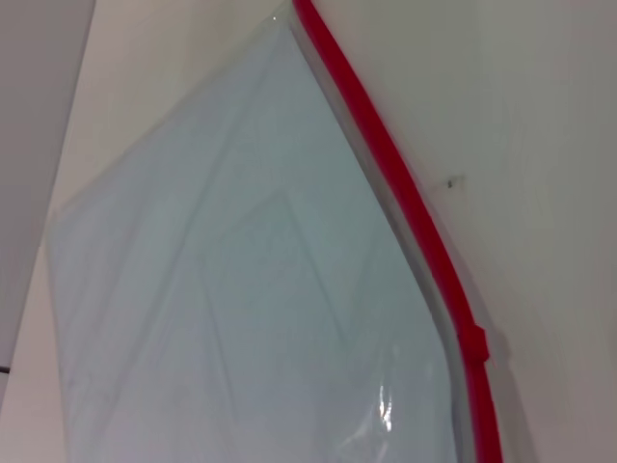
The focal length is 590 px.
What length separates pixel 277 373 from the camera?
280 mm

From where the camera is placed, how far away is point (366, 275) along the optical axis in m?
0.26

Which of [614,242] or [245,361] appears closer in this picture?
[614,242]

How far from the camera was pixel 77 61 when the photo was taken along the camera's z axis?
0.52 meters

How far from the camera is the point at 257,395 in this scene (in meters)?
0.28

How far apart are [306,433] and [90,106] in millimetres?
334

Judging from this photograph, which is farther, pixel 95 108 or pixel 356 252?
pixel 95 108

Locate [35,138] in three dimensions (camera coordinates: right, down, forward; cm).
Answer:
(-21.2, -7.6, 47.1)

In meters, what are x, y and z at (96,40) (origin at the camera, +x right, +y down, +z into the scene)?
(-0.175, -0.166, 0.507)

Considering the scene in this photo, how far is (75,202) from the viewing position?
43.6cm

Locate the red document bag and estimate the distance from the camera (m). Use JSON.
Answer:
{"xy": [252, 289], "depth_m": 0.302}

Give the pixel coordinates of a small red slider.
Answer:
[474,341]

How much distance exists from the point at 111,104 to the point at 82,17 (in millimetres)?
136

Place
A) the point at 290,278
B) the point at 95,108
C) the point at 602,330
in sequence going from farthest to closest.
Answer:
the point at 95,108
the point at 290,278
the point at 602,330

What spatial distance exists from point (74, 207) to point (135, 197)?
73 mm

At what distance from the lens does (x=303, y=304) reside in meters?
0.28

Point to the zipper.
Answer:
(404, 203)

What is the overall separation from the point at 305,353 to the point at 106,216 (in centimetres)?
20.1

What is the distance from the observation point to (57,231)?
1.443 feet

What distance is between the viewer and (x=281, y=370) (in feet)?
0.92
